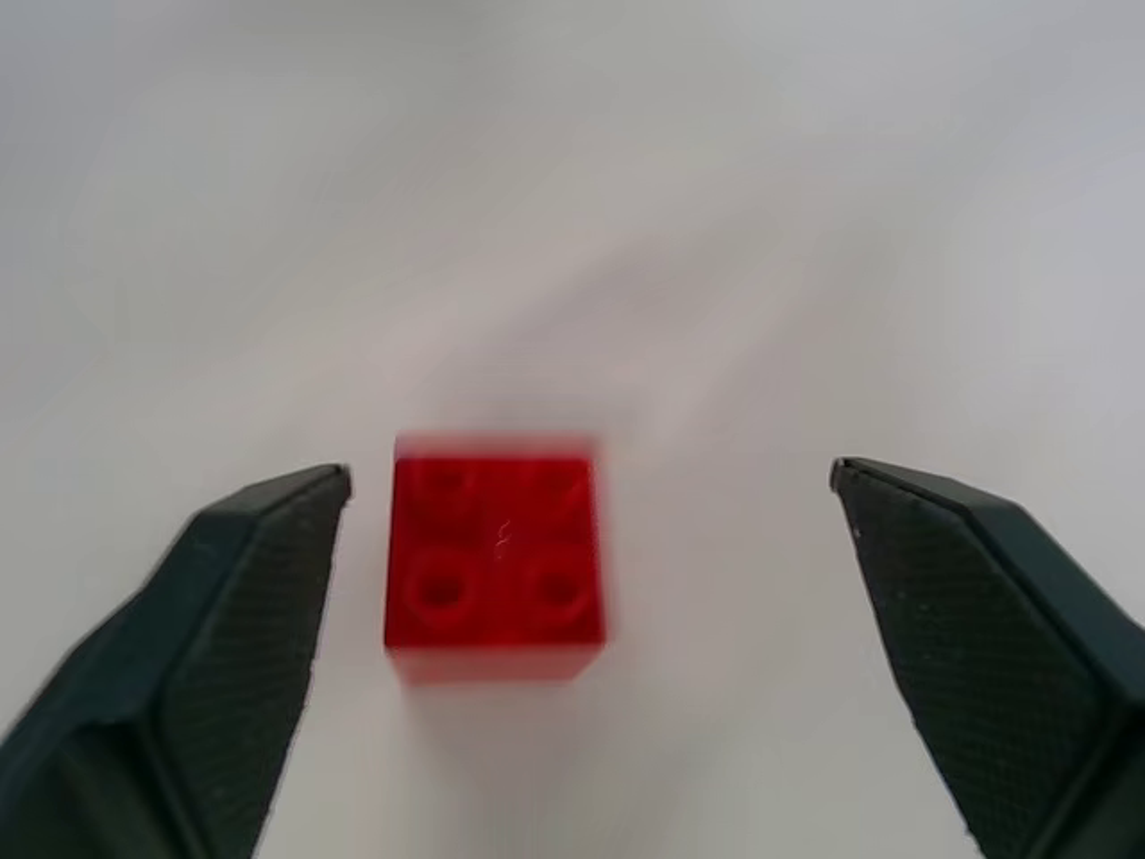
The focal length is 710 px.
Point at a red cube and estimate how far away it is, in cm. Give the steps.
Location: (496, 564)
Edge pixels: (389, 561), (600, 561)
Apparent size = 600 - 389 = 211 px
Actual size ≈ 3.1 cm
Depth = focal length · actual size / apparent size = 710 · 3.1 / 211 = 10.4 cm
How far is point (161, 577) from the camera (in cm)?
6.5
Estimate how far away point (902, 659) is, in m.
0.09
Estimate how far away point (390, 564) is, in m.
0.10
